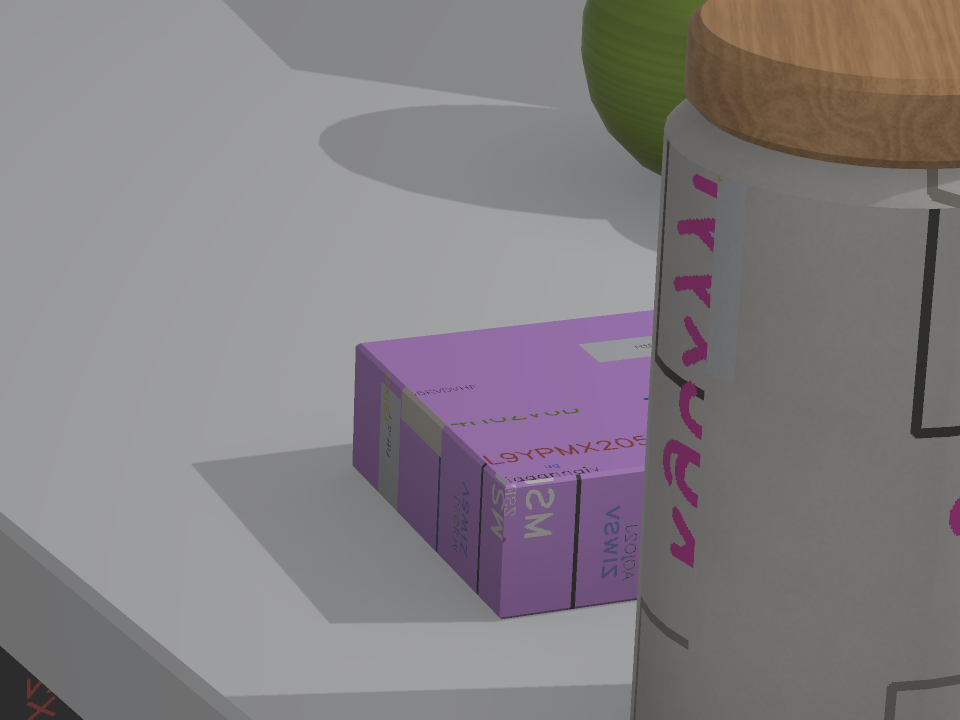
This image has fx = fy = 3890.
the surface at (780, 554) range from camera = 0.645 m
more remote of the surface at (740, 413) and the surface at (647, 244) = The surface at (647, 244)
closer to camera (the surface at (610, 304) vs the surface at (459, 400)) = The surface at (459, 400)
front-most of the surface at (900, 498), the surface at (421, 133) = The surface at (900, 498)
